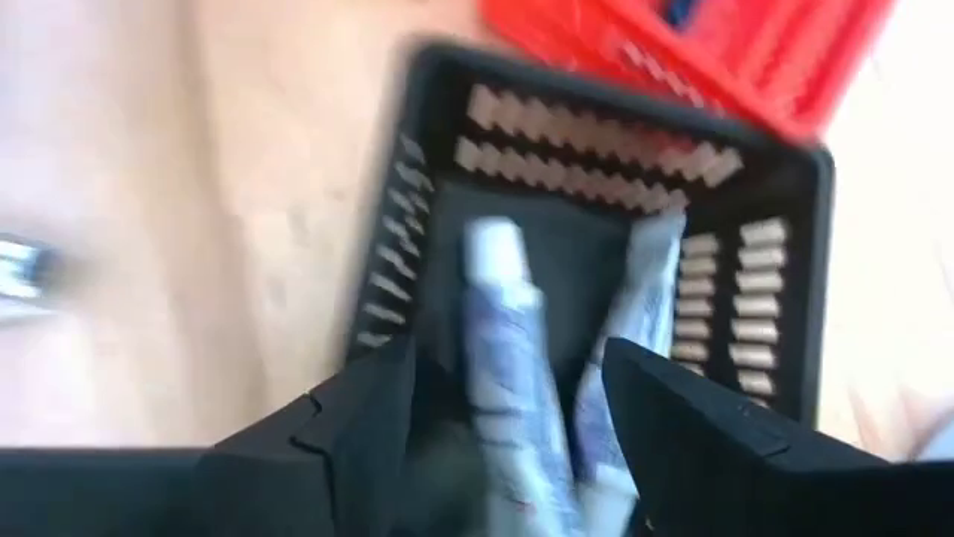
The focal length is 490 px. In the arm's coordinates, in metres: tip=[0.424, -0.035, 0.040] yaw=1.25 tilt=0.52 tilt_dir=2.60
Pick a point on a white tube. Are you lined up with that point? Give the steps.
White tube: pixel (507, 321)
Spot straight below the gripper: (500, 351)
Error right in the image ≈ 0.003 m
Error up in the image ≈ 0.008 m
Image right, in the arm's axes = (cos(yaw), sin(yaw)) = (cos(1.25), sin(1.25)) = (0.315, 0.949)
Image up, in the arm's axes = (-sin(yaw), cos(yaw)) = (-0.949, 0.315)
Move = error right × image right + error up × image up = 0.003 × (0.315, 0.949) + 0.008 × (-0.949, 0.315) = (-0.007, 0.005) m
New position = tip + move = (0.424, -0.035) + (-0.007, 0.005) = (0.417, -0.030) m
Distance to move = √((-0.007)² + 0.005²) = 0.009 m
Lined up (within 0.02 m)? 0.009 < 0.02, so yes
